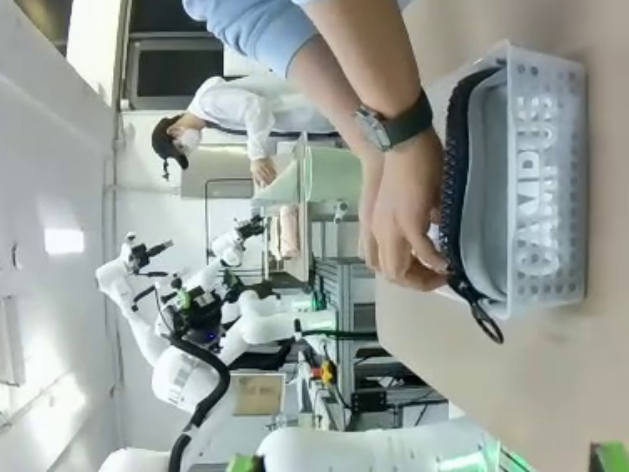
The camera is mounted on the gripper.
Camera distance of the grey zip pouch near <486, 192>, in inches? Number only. 18.4
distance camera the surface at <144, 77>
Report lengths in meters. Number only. 6.119
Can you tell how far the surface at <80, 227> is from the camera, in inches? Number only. 188.1
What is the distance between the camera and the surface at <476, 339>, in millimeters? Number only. 676
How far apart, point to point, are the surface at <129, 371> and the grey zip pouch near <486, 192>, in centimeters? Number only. 554.7
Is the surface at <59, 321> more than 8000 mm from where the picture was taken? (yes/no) No.
